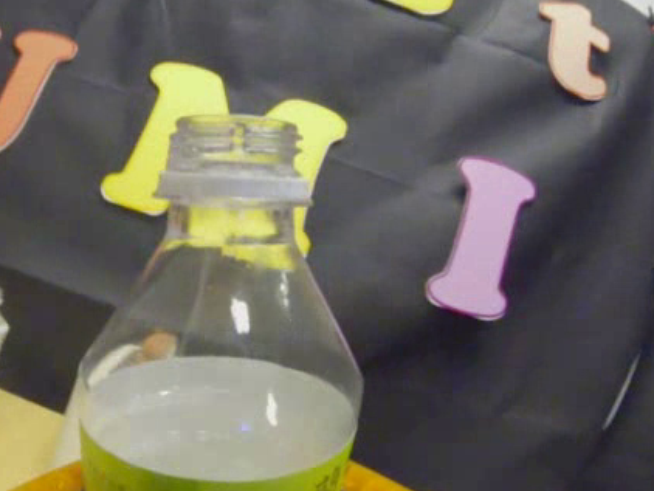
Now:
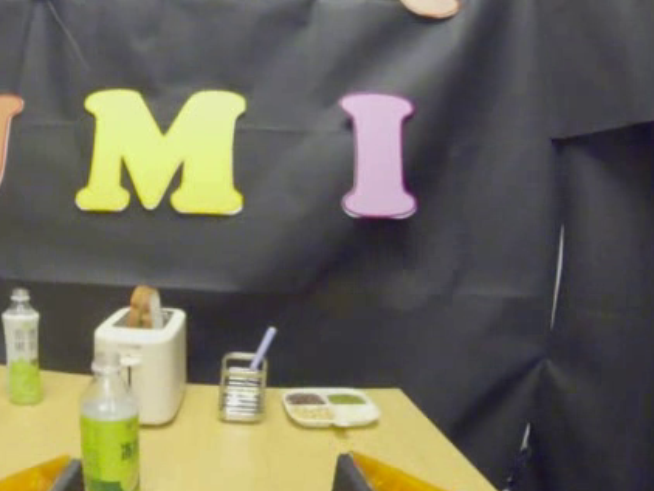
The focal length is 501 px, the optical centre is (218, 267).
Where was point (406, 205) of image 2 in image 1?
[496, 306]
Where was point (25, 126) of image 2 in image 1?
[70, 78]
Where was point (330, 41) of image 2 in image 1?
[462, 88]
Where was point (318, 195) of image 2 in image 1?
[400, 266]
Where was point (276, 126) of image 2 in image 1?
[374, 168]
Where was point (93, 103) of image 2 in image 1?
[162, 74]
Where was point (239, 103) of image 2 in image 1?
[338, 126]
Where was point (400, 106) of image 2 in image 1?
[523, 187]
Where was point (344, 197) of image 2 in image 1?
[431, 278]
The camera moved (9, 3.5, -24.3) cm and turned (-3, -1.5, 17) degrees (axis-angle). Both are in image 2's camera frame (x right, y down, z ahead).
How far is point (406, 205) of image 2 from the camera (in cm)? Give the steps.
Match in image 1: (496, 306)
Lens distortion: too large to triangulate
Depth by eye ≈ 99.9 cm
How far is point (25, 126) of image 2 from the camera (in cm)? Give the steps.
Match in image 1: (70, 78)
Lens distortion: too large to triangulate
Depth by eye ≈ 101.3 cm
